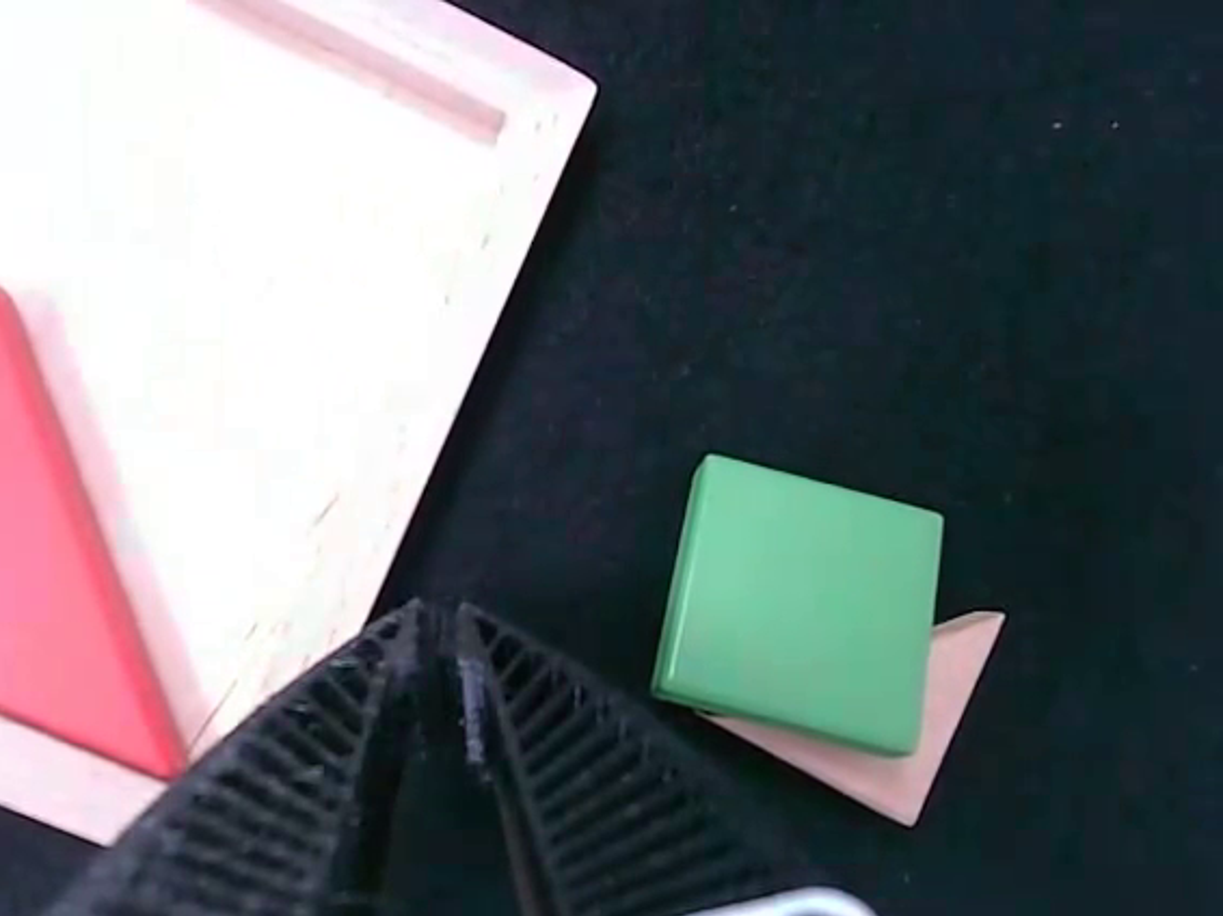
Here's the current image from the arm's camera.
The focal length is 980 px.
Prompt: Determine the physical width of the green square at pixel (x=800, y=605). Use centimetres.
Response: 3.6cm

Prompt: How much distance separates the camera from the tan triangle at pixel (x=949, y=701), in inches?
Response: 5.6in

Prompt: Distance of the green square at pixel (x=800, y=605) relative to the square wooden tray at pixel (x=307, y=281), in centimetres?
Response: 8.2cm

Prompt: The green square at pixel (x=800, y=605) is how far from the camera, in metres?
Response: 0.133m

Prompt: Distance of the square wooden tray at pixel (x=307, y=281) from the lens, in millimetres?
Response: 139mm

